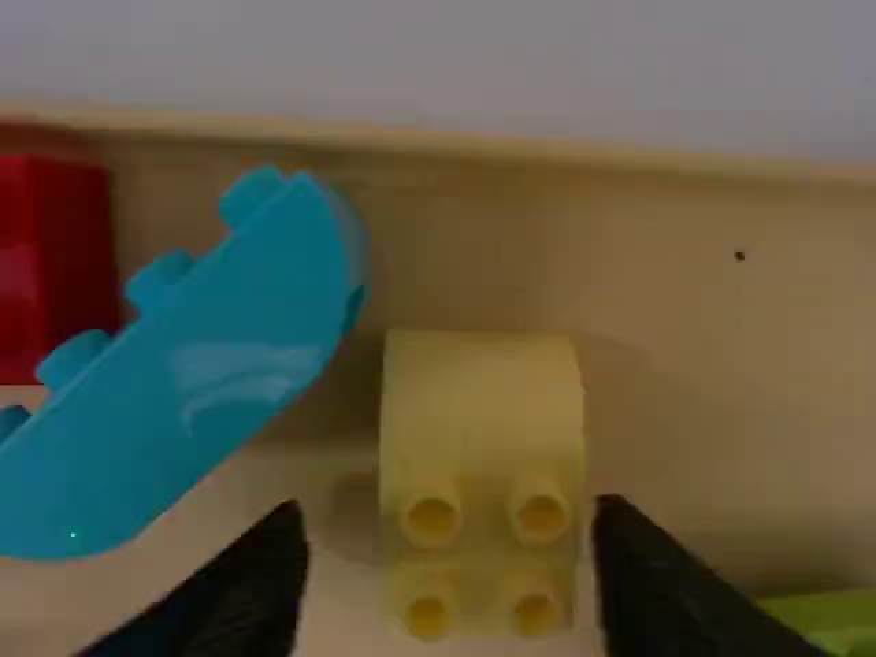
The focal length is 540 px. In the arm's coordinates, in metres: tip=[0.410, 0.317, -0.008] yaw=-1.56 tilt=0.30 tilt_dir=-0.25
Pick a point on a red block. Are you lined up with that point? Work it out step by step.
Red block: at (55, 262)
Going straight down, the gripper lands at: (452, 527)
Error right in the image ≈ -0.057 m
Error up in the image ≈ 0.048 m
Image right, in the arm's axes = (cos(yaw), sin(yaw)) = (cos(-1.56), sin(-1.56)) = (0.011, -1.000)
Image up, in the arm's axes = (-sin(yaw), cos(yaw)) = (1.000, 0.011)
Move = error right * image right + error up * image up = -0.057 * (0.011, -1.000) + 0.048 * (1.000, 0.011) = (0.047, 0.058) m
Goal = tip + move = (0.410, 0.317) + (0.047, 0.058) = (0.457, 0.375) m
Length of the move = sqrt(0.047^2 + 0.058^2) = 0.075 m
Lined up (within 0.02 m)? 0.075 >= 0.02, so no
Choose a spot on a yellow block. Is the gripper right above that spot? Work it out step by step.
Yellow block: at (482, 412)
Going straight down, the gripper lands at: (452, 527)
Error right in the image ≈ 0.003 m
Error up in the image ≈ 0.025 m
Image right, in the arm's axes = (cos(yaw), sin(yaw)) = (cos(-1.56), sin(-1.56)) = (0.011, -1.000)
Image up, in the arm's axes = (-sin(yaw), cos(yaw)) = (1.000, 0.011)
Move = error right * image right + error up * image up = 0.003 * (0.011, -1.000) + 0.025 * (1.000, 0.011) = (0.025, -0.003) m
Goal = tip + move = (0.410, 0.317) + (0.025, -0.003) = (0.435, 0.314) m
Length of the move = sqrt(0.025^2 + (-0.003)^2) = 0.025 m
Lined up (within 0.02 m)? 0.025 >= 0.02, so no
